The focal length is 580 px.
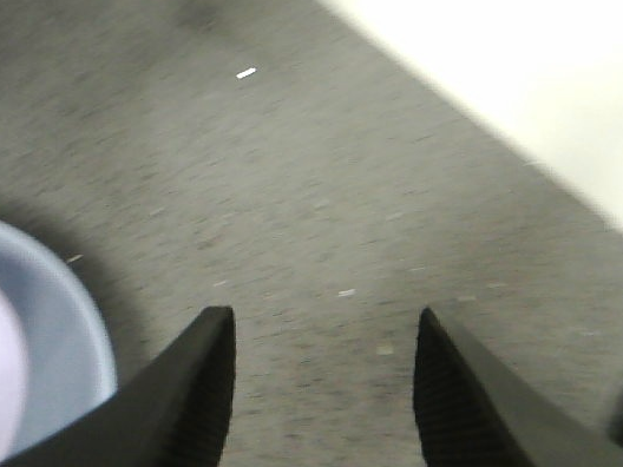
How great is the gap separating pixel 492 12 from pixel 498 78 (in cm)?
5.1

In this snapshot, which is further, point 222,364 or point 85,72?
point 85,72

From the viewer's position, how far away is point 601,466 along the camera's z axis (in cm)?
6.8

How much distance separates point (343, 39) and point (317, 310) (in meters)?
0.227

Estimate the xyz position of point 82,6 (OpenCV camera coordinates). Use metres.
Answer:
(-0.166, -0.165, 0.431)

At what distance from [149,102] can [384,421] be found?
0.858ft

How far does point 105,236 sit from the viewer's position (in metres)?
0.365

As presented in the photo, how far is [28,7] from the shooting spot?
420mm

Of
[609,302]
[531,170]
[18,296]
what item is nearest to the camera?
[18,296]

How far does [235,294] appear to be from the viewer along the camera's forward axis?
0.368 metres

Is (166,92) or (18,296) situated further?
(166,92)

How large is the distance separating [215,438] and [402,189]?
13.14 inches

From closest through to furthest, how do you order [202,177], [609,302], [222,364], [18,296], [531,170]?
[222,364], [18,296], [202,177], [609,302], [531,170]

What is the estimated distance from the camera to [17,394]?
0.996ft

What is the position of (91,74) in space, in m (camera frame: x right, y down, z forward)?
(-0.151, -0.110, 0.409)

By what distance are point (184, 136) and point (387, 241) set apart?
0.157 m

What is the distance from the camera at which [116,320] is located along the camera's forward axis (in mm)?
347

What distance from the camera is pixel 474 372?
0.302ft

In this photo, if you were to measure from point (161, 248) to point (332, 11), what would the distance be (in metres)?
0.240

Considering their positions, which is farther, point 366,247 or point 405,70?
point 405,70

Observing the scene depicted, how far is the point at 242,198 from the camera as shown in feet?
1.296

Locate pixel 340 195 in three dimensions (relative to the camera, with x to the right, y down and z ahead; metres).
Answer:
(0.021, -0.027, 0.413)

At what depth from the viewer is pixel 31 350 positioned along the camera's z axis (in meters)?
0.317
